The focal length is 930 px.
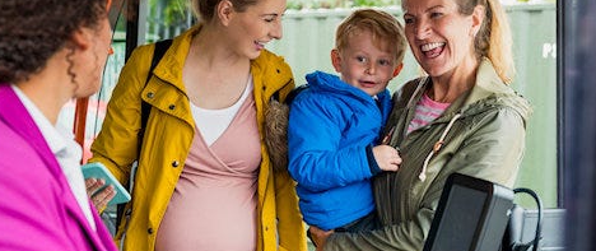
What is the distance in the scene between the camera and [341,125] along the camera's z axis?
2448 millimetres

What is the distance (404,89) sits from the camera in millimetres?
2572

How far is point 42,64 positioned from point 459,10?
4.28ft

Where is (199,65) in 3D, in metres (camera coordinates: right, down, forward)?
(-0.27, -0.17, 2.57)

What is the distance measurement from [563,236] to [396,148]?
1.05m

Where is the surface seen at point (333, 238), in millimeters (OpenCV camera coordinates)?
(89, 290, 2392)

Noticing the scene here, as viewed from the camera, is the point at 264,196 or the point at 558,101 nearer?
the point at 264,196

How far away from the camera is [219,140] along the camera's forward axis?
97.3 inches

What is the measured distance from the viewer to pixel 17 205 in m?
1.17

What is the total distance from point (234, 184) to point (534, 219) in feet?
2.97

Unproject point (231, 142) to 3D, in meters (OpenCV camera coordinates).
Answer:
(-0.18, 0.04, 2.47)

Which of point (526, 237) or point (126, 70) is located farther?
point (126, 70)

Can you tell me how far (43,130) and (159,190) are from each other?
3.81ft

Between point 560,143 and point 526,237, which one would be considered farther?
point 560,143

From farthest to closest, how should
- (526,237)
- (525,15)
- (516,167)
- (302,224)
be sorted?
1. (525,15)
2. (302,224)
3. (516,167)
4. (526,237)

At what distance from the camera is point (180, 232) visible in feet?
8.16

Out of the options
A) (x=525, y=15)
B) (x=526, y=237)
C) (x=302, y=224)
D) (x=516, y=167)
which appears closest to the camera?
(x=526, y=237)

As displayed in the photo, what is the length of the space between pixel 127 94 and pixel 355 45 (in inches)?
25.2

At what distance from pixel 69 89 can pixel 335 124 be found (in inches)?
46.2

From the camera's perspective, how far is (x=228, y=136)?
97.2 inches

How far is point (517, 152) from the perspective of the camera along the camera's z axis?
2.19 metres

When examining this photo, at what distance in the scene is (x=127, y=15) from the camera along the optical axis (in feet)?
12.1

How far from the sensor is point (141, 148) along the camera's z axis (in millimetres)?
2534
